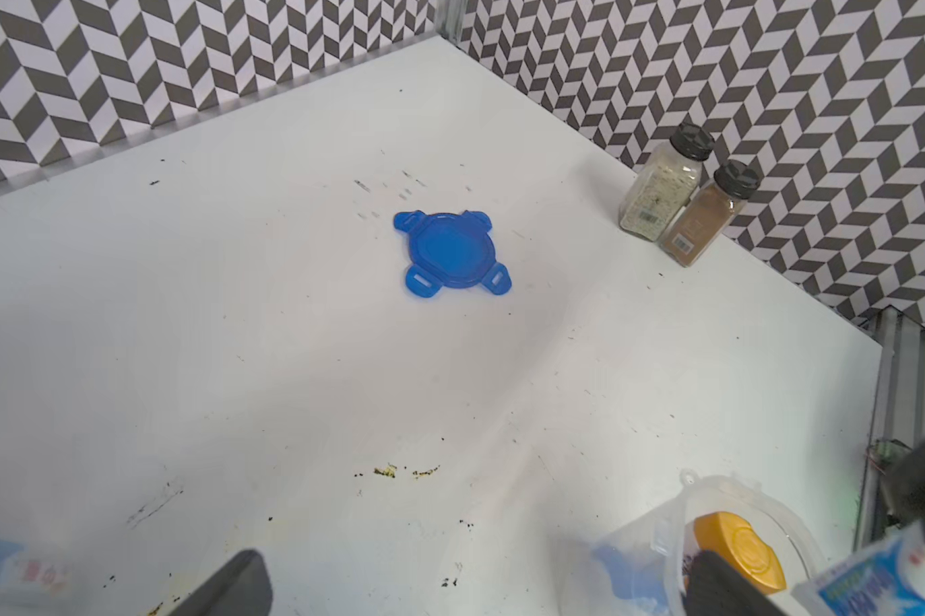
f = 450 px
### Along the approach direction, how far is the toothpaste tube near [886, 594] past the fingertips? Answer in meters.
0.016 m

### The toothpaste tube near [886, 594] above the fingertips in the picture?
no

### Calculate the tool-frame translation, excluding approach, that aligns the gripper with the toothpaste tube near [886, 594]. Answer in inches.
right by 4.7 in and down by 1.4 in

